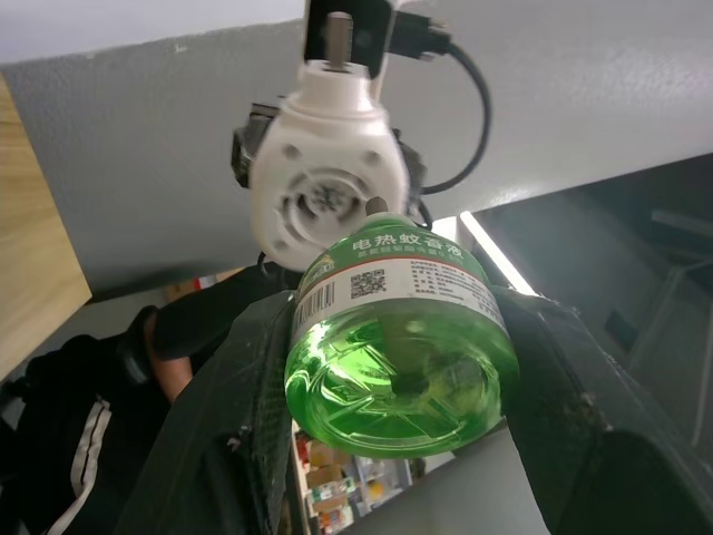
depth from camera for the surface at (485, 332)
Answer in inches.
2.7 inches
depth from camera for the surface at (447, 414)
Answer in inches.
3.2 inches
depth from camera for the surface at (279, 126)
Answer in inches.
5.5 inches
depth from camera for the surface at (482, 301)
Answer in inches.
2.9 inches
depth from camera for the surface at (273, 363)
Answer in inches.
2.7 inches
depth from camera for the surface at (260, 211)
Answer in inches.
5.8 inches
